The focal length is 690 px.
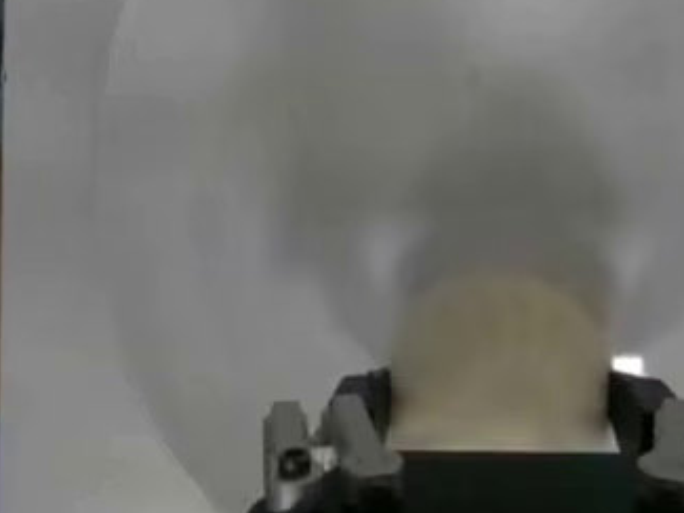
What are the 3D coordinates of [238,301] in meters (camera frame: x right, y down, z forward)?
(-0.034, 0.015, 0.246)

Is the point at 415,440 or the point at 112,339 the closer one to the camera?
the point at 415,440

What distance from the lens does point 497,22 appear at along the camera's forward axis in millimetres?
229

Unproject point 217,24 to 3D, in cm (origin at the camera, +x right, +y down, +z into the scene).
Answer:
(-3.9, -7.6, 23.2)

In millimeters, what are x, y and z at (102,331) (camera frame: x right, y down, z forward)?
(-84, 26, 267)

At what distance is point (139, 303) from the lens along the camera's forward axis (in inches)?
9.50

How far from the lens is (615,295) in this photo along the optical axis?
9.12 inches

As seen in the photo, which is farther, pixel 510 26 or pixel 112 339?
pixel 112 339

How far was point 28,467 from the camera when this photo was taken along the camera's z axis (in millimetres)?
275

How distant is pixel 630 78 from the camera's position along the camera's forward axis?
0.224 metres

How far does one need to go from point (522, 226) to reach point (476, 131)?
0.037m

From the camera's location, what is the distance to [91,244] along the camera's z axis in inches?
10.45

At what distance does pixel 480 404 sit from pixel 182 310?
10.4cm

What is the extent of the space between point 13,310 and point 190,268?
0.074m

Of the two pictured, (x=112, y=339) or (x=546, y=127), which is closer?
(x=546, y=127)

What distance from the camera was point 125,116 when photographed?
0.765ft

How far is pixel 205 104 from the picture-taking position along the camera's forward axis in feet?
0.773

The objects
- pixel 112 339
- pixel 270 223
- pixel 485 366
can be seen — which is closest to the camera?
pixel 485 366

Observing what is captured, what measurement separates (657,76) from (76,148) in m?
0.207

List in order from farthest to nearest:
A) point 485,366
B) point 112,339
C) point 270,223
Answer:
point 112,339 > point 270,223 > point 485,366

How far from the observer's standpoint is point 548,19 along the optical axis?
22.6 centimetres

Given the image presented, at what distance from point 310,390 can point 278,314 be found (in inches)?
1.13
